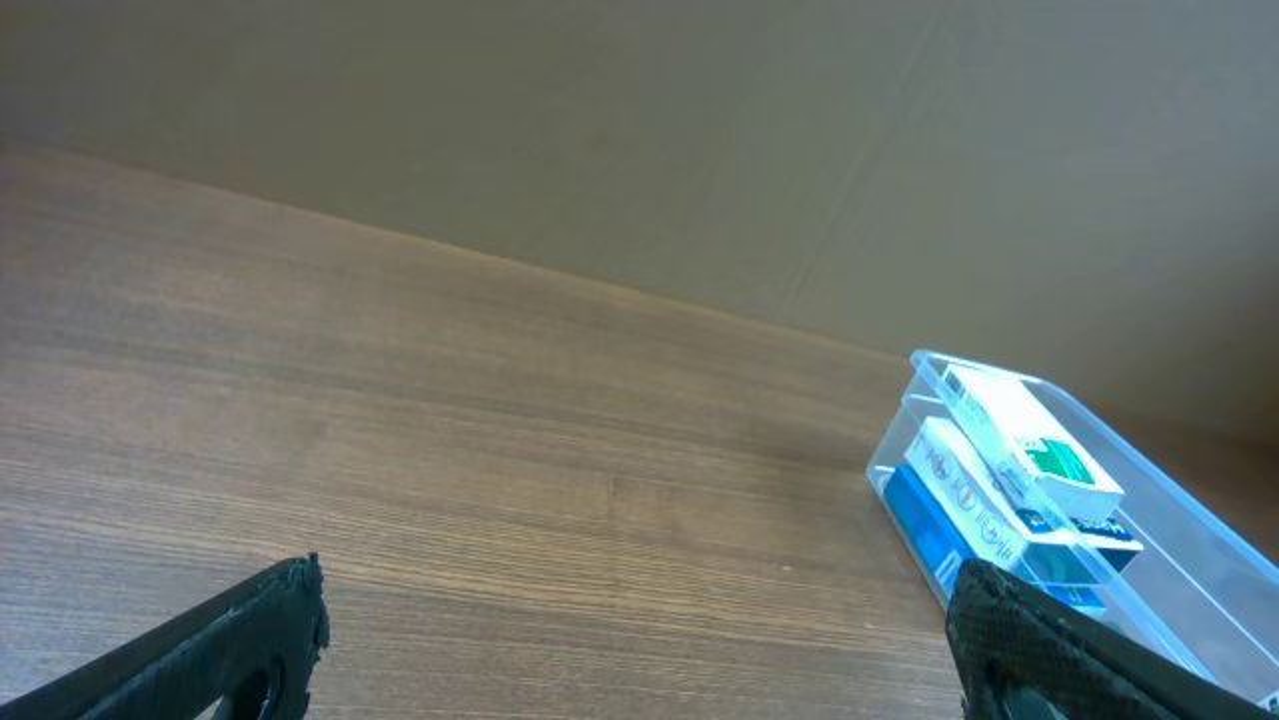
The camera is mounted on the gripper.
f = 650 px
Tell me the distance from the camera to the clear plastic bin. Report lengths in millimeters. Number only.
350
